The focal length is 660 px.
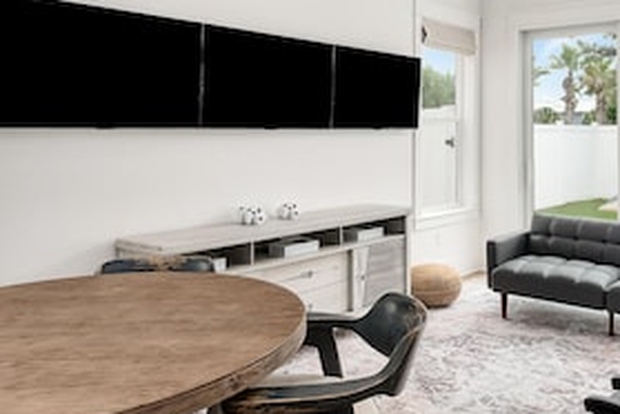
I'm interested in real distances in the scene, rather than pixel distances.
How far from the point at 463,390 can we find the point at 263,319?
2.06m

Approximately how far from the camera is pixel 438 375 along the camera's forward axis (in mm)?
3635

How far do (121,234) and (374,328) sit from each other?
82.8 inches

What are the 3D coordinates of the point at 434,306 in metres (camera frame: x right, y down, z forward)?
(0.99, 0.76, 5.08)

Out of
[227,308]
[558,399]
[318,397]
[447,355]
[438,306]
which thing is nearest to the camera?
[318,397]

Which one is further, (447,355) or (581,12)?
(581,12)

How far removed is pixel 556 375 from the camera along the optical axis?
352 centimetres

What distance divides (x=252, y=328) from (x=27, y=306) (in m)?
0.68

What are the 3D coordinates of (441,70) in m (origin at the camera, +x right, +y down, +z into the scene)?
(1.21, -1.25, 5.80)

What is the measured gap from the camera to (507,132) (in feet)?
19.6

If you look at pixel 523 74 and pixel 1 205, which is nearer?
pixel 1 205

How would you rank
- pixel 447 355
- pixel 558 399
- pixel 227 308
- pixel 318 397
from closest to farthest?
pixel 318 397, pixel 227 308, pixel 558 399, pixel 447 355

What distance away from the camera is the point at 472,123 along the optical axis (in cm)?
609

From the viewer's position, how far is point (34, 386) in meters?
1.33

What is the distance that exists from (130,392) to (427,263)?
444cm

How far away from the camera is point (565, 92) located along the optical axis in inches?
222

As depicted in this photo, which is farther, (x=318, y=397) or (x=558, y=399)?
(x=558, y=399)

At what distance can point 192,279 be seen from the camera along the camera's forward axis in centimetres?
217

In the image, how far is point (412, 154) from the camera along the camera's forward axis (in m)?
5.43

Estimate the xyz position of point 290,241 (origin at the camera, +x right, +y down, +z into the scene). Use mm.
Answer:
(-91, 200, 4181)

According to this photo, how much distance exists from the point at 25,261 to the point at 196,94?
1.22 meters

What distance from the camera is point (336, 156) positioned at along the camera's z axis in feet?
15.9

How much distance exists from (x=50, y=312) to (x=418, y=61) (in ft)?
13.3
